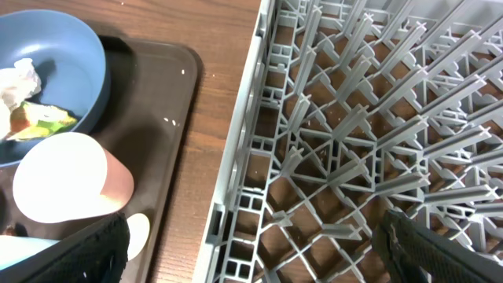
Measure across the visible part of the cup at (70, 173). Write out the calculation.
Actual size ≈ 7.8 cm
Edge pixels: (64, 132), (78, 219)
Apparent size = sqrt((78 - 64)^2 + (219 - 132)^2) = 88 px
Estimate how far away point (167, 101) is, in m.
0.330
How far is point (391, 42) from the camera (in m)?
0.343
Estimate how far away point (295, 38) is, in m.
0.353
